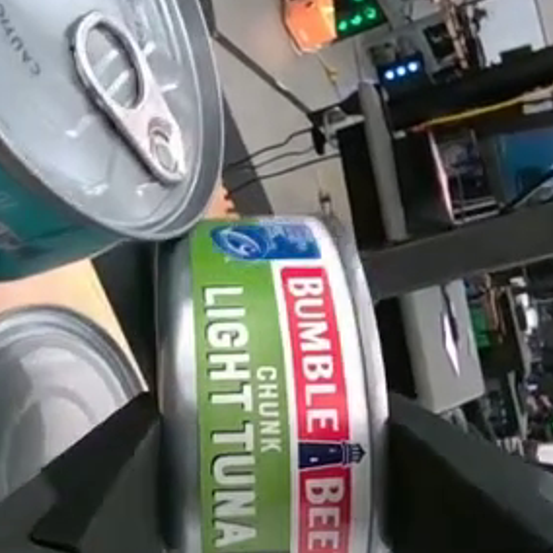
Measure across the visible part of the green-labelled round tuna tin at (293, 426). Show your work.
True size: about 3.0 cm
Opposite edges: (164, 434), (374, 421)
Size in the image = sqrt((374 - 164)^2 + (434 - 421)^2) = 210 px
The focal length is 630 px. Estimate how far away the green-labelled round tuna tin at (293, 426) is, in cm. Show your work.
Distance from the camera = focal length * true size / size in the image = 630 * 3.0 / 210 = 9.0 cm
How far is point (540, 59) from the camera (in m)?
0.847
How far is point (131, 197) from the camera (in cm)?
10.8
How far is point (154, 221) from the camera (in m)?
0.108
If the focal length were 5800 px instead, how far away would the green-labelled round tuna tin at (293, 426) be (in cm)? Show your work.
Distance from the camera = focal length * true size / size in the image = 5800 * 3.0 / 210 = 82.9 cm
